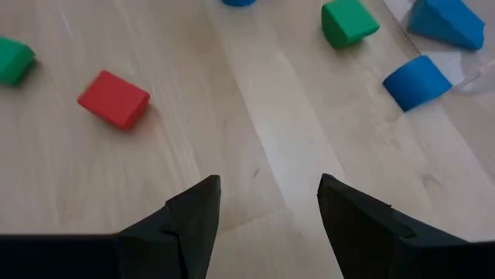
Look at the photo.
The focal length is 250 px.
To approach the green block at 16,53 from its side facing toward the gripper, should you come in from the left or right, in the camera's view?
right
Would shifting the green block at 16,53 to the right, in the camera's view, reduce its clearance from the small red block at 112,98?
yes
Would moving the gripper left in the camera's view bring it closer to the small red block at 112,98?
yes
